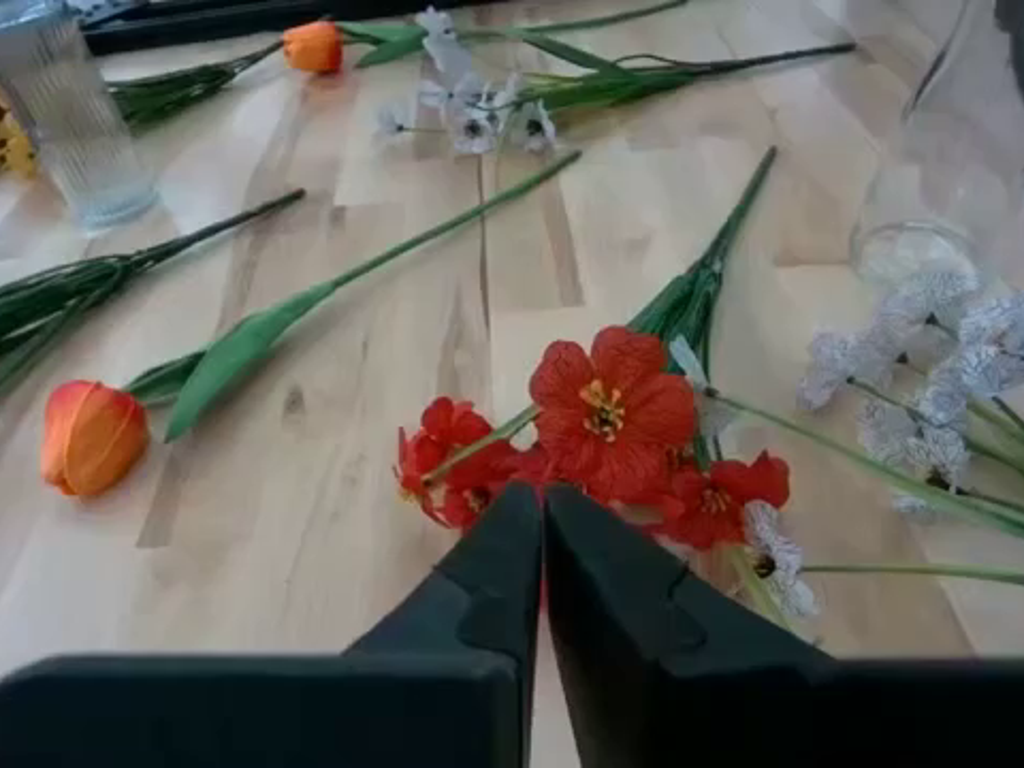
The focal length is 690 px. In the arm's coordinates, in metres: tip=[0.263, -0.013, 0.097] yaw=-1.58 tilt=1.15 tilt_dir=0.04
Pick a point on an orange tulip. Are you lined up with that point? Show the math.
Orange tulip: pixel (94, 414)
Going straight down, the gripper lands at: (560, 752)
Offset right in the picture ≈ -0.165 m
Offset up in the picture ≈ 0.114 m
Picture right, in the arm's axes = (cos(yaw), sin(yaw)) = (cos(-1.58), sin(-1.58)) = (-0.009, -1.000)
Picture up, in the arm's axes = (-sin(yaw), cos(yaw)) = (1.000, -0.009)
Move = offset right · picture right + offset up · picture up = -0.165 · (-0.009, -1.000) + 0.114 · (1.000, -0.009) = (0.115, 0.164) m
Target = tip + move = (0.263, -0.013) + (0.115, 0.164) = (0.378, 0.151) m
Length of the move = √(0.115² + 0.164²) = 0.200 m
Lined up (within 0.02 m)? 0.200 ≥ 0.02, so no
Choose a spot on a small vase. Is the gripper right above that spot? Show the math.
Small vase: pixel (948, 188)
Going straight down, the gripper lands at: (560, 752)
Offset right in the picture ≈ 0.174 m
Offset up in the picture ≈ 0.192 m
Picture right, in the arm's axes = (cos(yaw), sin(yaw)) = (cos(-1.58), sin(-1.58)) = (-0.009, -1.000)
Picture up, in the arm's axes = (-sin(yaw), cos(yaw)) = (1.000, -0.009)
Move = offset right · picture right + offset up · picture up = 0.174 · (-0.009, -1.000) + 0.192 · (1.000, -0.009) = (0.190, -0.176) m
Target = tip + move = (0.263, -0.013) + (0.190, -0.176) = (0.453, -0.189) m
Length of the move = √(0.190² + (-0.176)²) = 0.259 m
Lined up (within 0.02 m)? 0.259 ≥ 0.02, so no
